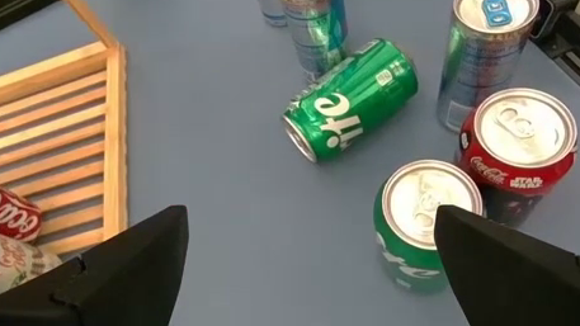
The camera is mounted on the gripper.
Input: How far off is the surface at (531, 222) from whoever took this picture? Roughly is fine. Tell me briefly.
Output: 343 millimeters from the camera.
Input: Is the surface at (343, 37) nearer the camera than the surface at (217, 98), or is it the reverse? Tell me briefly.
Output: The surface at (343, 37), by the look of it.
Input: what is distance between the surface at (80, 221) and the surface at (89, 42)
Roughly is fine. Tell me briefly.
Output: About 261 millimeters apart.
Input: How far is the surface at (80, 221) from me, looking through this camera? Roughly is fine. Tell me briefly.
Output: About 422 millimeters.
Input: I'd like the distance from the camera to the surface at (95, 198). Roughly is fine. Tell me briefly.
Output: 434 millimeters, roughly.
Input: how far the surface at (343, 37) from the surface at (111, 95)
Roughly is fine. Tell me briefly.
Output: They're about 282 millimeters apart.
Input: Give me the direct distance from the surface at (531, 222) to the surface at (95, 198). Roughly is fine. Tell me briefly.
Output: It's about 416 millimeters.
